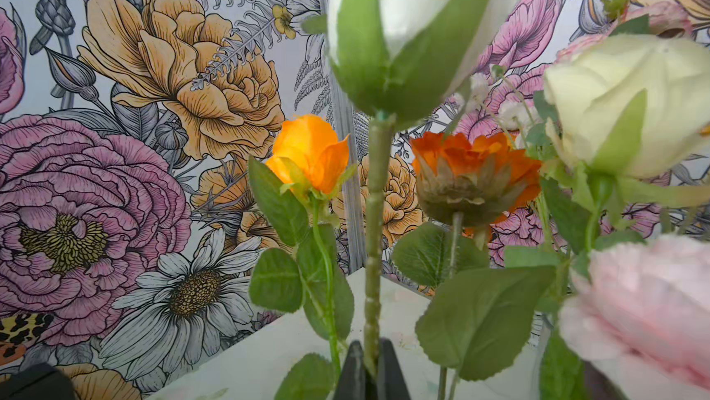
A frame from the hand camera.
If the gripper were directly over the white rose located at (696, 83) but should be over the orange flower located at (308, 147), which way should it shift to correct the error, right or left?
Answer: left
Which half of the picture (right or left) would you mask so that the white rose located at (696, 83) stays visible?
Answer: left
